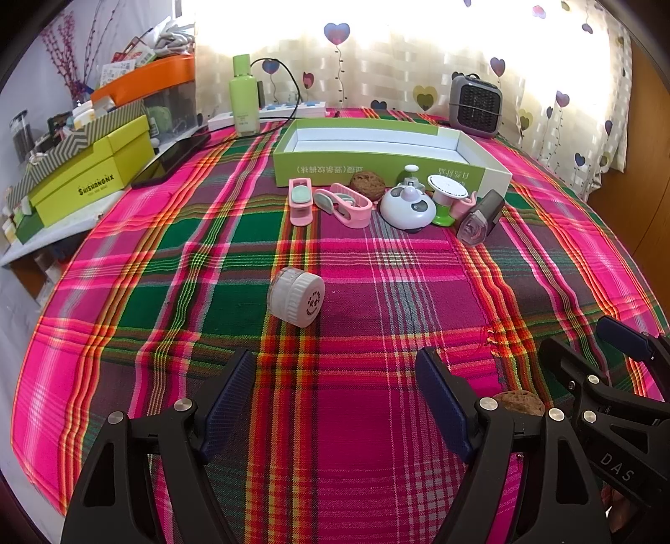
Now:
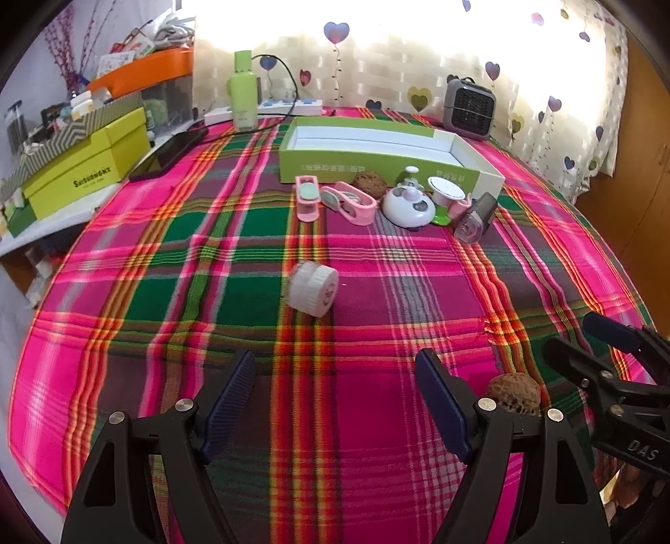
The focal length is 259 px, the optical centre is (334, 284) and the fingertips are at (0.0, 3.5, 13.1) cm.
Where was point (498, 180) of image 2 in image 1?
[504, 176]
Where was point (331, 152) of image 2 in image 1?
[326, 152]
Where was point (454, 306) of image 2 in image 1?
[453, 314]
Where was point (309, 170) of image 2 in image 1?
[304, 173]
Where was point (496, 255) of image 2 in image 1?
[503, 256]
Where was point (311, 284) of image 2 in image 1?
[292, 292]
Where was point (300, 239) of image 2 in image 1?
[291, 244]
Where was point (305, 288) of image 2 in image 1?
[286, 297]
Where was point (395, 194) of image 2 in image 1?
[393, 194]
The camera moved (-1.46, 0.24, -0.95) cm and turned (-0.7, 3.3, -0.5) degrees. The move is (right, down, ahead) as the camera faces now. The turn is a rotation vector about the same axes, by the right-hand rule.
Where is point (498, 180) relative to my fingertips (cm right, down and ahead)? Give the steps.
Same point in image 1: (504, 176)
Lens distortion: too large to triangulate
Depth ~ 22.3 cm
Right of the camera ~ 17.8 cm
Down from the camera ~ -11.4 cm
Offset = (right, down, depth) - fingertips = (17.8, -11.4, 22.3) - (0.0, 3.5, 13.1) = (17.8, -14.9, 9.2) cm
Between the fingers? no
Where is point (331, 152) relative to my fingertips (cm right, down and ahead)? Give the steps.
Same point in image 1: (326, 152)
Lens distortion: small
Without the rotation = (326, 152) rotated by (0.7, -3.3, 0.5) degrees = (312, 147)
Shift in x = 312 - 331 = -19 px
Pixels from centre = 312 - 334 = -22 px
Depth = (focal length * move right - pixels from centre * move ahead) / shift = (259 * (-1.46) - (-22) * (-0.95)) / (-19) = (-378.14 - 20.9) / (-19) = -399.04 / (-19) = 21.0 cm
Right of the camera ~ -0.3 cm
Down from the camera ~ -11.9 cm
Offset = (right, down, depth) - fingertips = (-0.3, -11.9, 21.0) - (0.0, 3.5, 13.1) = (-0.3, -15.4, 7.9) cm
Between the fingers? no
